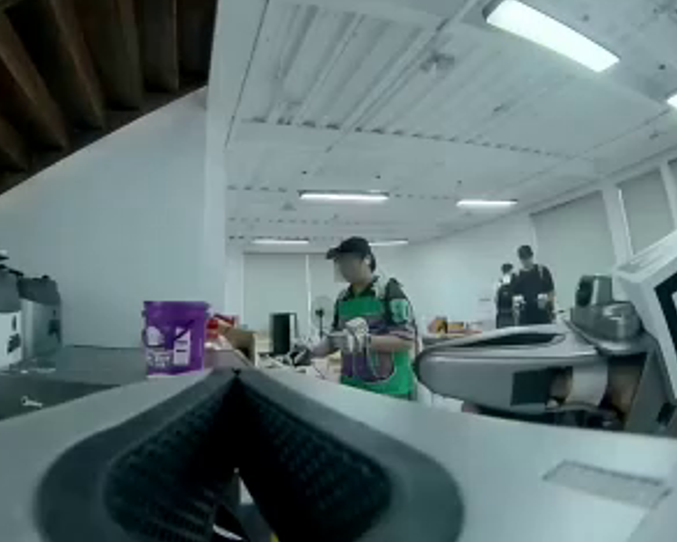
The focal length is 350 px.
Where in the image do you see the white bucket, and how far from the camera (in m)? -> Not found.
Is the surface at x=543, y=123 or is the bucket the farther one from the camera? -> surface at x=543, y=123
